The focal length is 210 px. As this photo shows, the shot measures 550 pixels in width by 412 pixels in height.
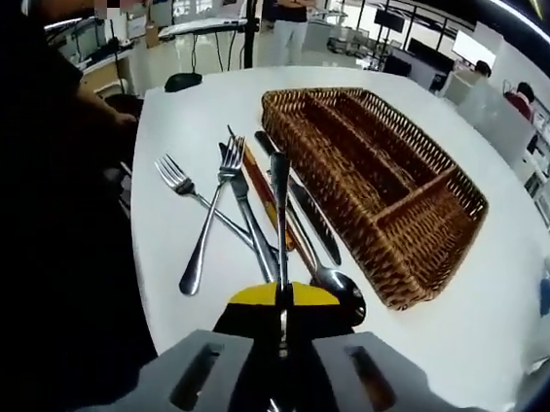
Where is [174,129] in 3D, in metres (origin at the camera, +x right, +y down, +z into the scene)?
(-0.175, -0.129, 0.307)

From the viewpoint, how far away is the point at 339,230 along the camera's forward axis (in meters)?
0.215

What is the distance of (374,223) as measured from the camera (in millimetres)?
166

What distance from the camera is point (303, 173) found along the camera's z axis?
25.0 centimetres

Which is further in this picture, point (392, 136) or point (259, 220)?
point (392, 136)

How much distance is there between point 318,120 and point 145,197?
288mm

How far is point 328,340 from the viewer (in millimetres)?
59

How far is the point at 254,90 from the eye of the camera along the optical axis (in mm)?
411

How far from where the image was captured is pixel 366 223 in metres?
0.172

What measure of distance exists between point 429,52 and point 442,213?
17.547 ft

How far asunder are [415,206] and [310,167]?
0.535ft

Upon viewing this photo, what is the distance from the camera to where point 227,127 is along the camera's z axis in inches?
12.46

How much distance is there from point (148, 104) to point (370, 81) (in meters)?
0.706

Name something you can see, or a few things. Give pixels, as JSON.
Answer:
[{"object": "white table", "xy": [464, 295]}, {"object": "utensil", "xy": [280, 227]}]

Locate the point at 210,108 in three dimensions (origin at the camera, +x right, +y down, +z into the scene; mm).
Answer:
(-127, -189, 354)

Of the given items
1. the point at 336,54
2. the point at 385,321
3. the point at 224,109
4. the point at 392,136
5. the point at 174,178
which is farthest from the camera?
the point at 336,54

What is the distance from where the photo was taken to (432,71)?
2.458 m

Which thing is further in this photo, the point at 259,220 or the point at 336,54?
the point at 336,54
